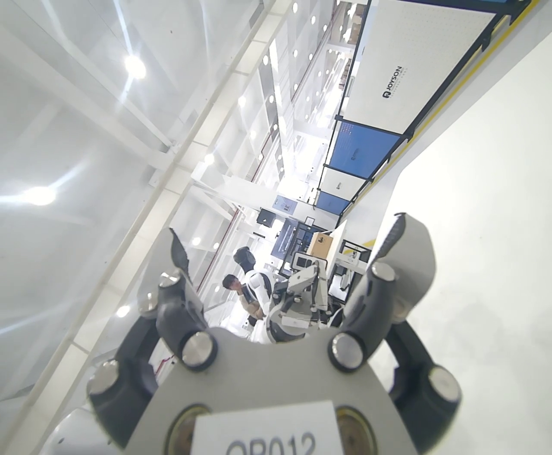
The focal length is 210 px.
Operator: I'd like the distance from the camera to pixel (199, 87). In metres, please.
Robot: 4.04
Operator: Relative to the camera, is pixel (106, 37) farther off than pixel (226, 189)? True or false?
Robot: false
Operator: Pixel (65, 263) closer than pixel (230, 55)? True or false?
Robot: true
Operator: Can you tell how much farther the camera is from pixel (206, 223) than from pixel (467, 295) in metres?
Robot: 5.35
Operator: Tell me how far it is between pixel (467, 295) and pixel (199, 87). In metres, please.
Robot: 5.11
